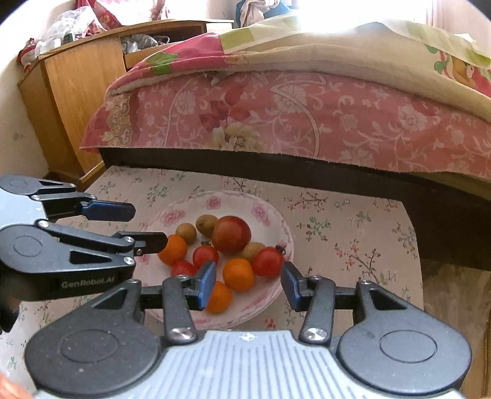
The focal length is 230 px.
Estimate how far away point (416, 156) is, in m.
0.23
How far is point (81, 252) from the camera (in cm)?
10.0
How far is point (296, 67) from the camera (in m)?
0.25
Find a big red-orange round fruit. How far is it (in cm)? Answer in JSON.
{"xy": [230, 236], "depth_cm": 23.7}
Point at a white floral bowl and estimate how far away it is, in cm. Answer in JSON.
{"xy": [268, 226], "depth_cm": 26.4}
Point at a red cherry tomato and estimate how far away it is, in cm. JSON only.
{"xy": [205, 252], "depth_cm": 23.2}
